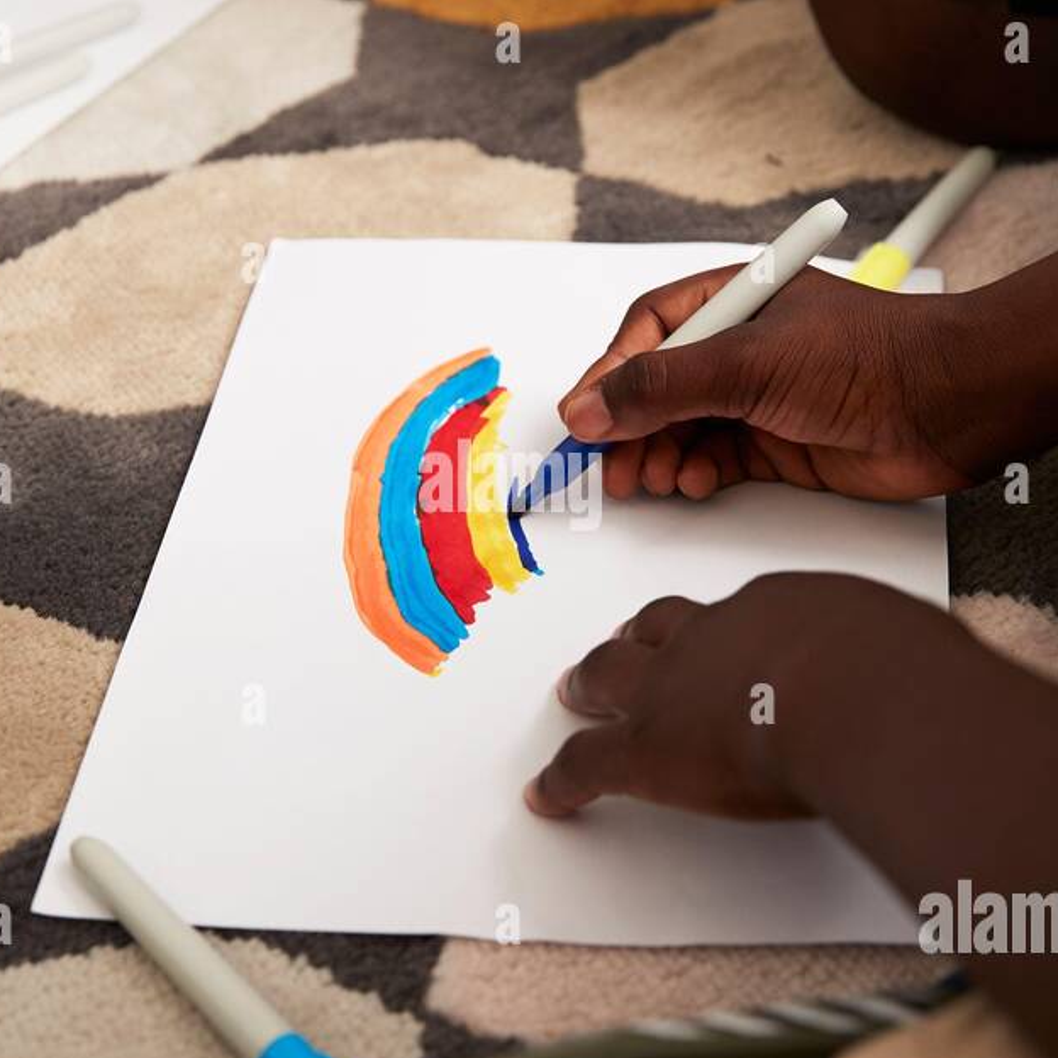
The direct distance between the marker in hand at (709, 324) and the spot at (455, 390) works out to 99 millimetres.
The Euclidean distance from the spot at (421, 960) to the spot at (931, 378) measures 230 millimetres.
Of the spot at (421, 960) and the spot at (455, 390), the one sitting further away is the spot at (455, 390).
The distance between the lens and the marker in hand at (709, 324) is 796 millimetres.
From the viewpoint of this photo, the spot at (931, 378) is 775 millimetres away.
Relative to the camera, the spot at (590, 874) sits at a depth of 732 millimetres.
